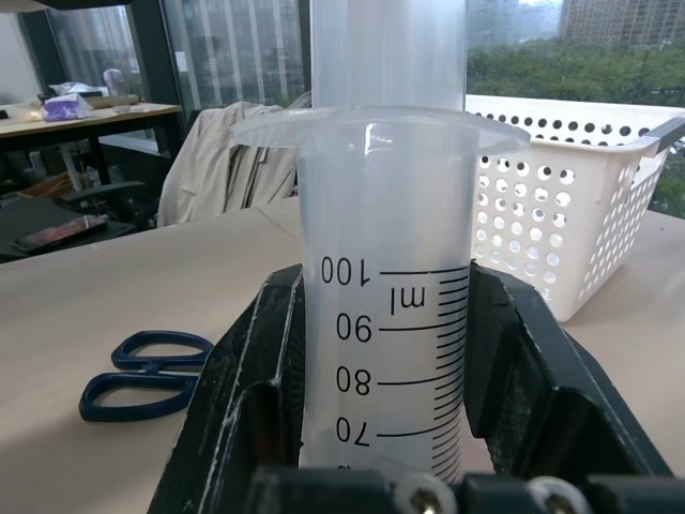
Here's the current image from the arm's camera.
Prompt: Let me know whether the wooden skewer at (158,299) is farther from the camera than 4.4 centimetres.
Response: Not in frame

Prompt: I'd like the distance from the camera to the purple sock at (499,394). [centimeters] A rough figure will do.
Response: Not in frame

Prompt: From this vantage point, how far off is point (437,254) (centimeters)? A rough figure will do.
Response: 7 centimetres

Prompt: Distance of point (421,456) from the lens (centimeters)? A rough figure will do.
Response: 8 centimetres

